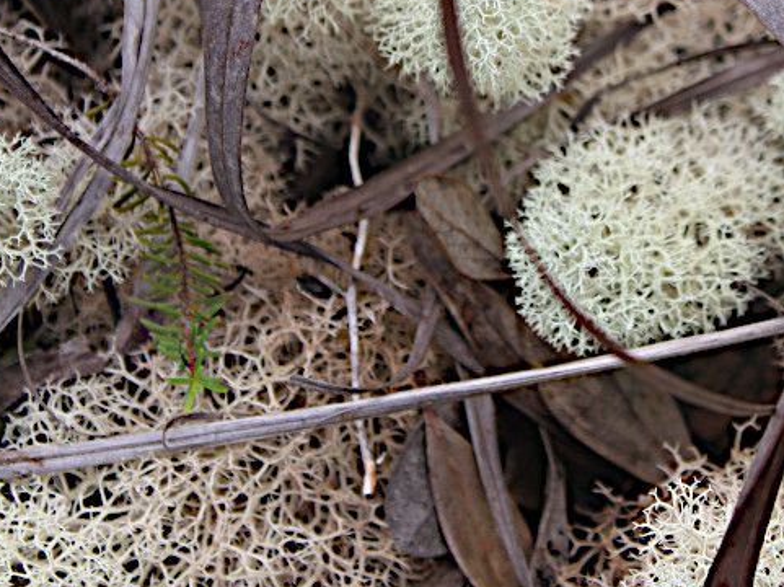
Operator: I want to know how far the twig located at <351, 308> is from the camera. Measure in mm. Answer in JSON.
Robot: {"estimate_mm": 323}
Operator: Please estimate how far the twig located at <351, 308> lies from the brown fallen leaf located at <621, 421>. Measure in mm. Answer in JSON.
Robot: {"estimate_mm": 53}
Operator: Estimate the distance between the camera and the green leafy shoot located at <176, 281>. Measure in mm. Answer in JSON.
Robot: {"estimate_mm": 313}
